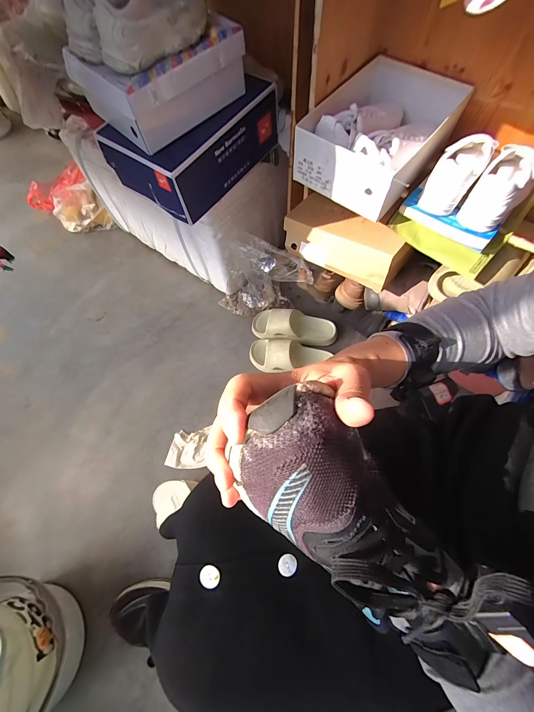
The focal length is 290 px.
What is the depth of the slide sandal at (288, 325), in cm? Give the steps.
Edges: (252, 320), (337, 332)
Actual size: about 26.6 cm
Size in pixels = sqrt((337 - 252)^2 + (332 - 320)^2) = 86 px
Depth = focal length * actual size / size in pixels = 290 * 26.6 / 86 = 89.7 cm
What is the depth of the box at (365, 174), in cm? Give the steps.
Edges: (408, 63), (334, 202)
Actual size: about 32.5 cm
Size in pixels = sqrt((408 - 334)^2 + (202 - 63)^2) = 157 px
Depth = focal length * actual size / size in pixels = 290 * 32.5 / 157 = 60.0 cm
